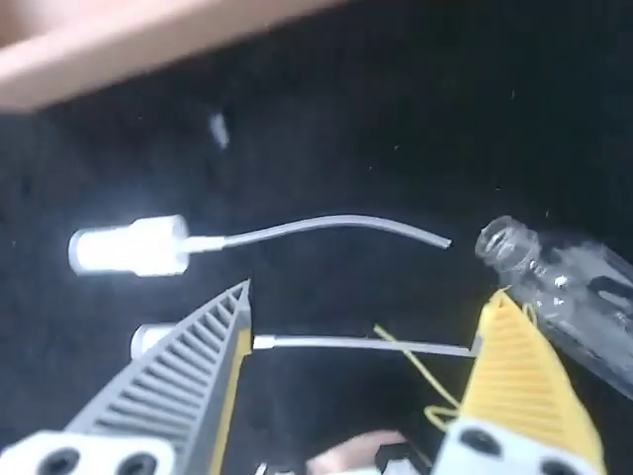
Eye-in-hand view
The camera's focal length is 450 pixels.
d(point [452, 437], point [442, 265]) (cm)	13.1
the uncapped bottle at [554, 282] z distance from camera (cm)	19.1
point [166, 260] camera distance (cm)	21.4
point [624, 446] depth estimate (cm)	19.8
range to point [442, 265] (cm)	20.2
